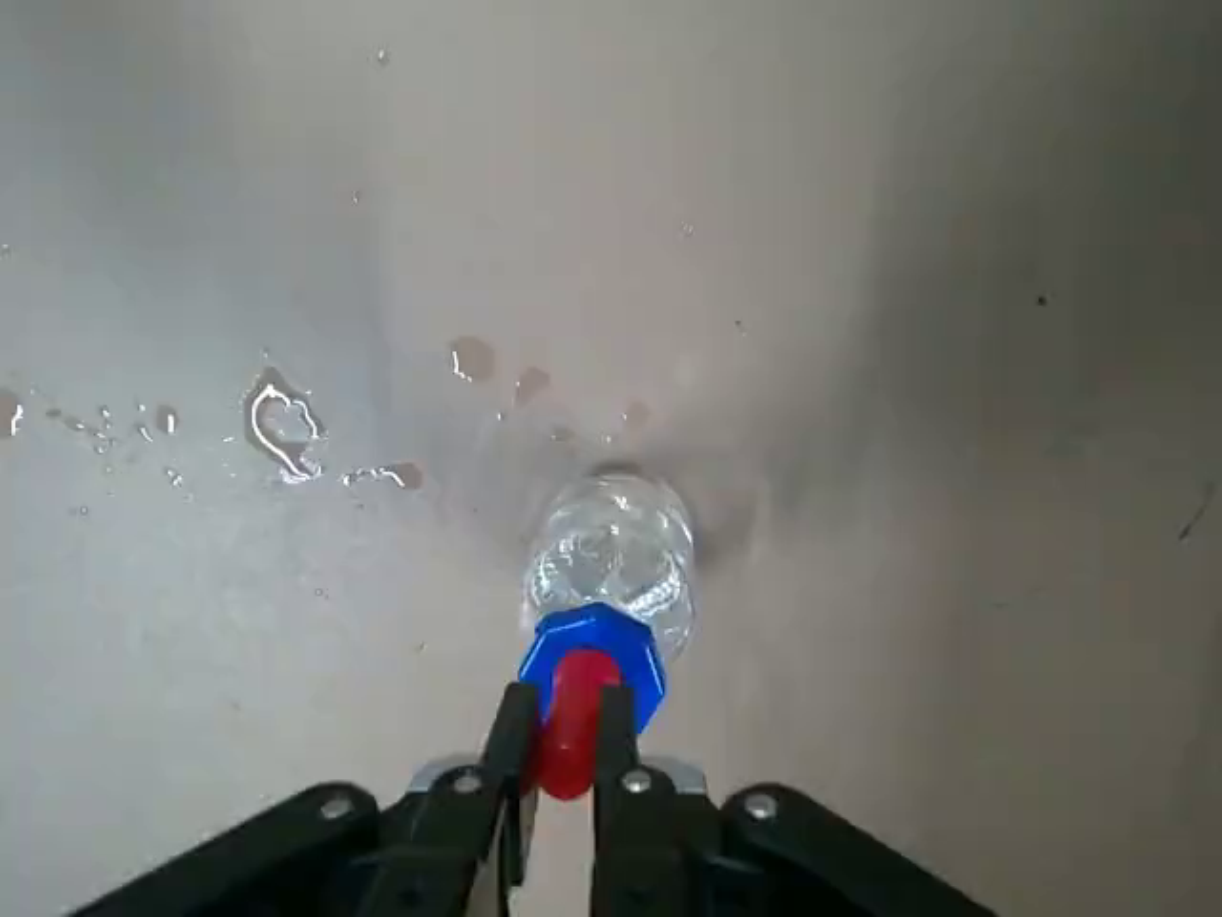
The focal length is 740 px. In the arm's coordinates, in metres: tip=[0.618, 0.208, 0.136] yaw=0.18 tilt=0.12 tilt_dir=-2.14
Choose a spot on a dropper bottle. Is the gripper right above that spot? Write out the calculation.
Dropper bottle: at (608, 551)
Going straight down, the gripper lands at: (573, 720)
Error right in the picture ≈ 0.002 m
Error up in the picture ≈ 0.015 m
Picture right, in the arm's axes = (cos(yaw), sin(yaw)) = (cos(0.18), sin(0.18)) = (0.984, 0.179)
Picture up, in the arm's axes = (-sin(yaw), cos(yaw)) = (-0.179, 0.984)
Move = error right × picture right + error up × picture up = 0.002 × (0.984, 0.179) + 0.015 × (-0.179, 0.984) = (-0.001, 0.015) m
Goal = tip + move = (0.618, 0.208) + (-0.001, 0.015) = (0.617, 0.223) m
Distance to move = √((-0.001)² + 0.015²) = 0.015 m
Lined up (within 0.02 m)? 0.015 < 0.02, so yes
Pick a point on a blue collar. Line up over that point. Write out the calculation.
Blue collar: at (632, 646)
Going straight down, the gripper lands at: (573, 720)
Error right in the picture ≈ 0.011 m
Error up in the picture ≈ 0.007 m
Picture right, in the arm's axes = (cos(yaw), sin(yaw)) = (cos(0.18), sin(0.18)) = (0.984, 0.179)
Picture up, in the arm's axes = (-sin(yaw), cos(yaw)) = (-0.179, 0.984)
Move = error right × picture right + error up × picture up = 0.011 × (0.984, 0.179) + 0.007 × (-0.179, 0.984) = (0.010, 0.009) m
Goal = tip + move = (0.618, 0.208) + (0.010, 0.009) = (0.628, 0.217) m
Distance to move = √(0.010² + 0.009²) = 0.013 m
Lined up to begin with (within 0.02 m)? 0.013 < 0.02, so yes
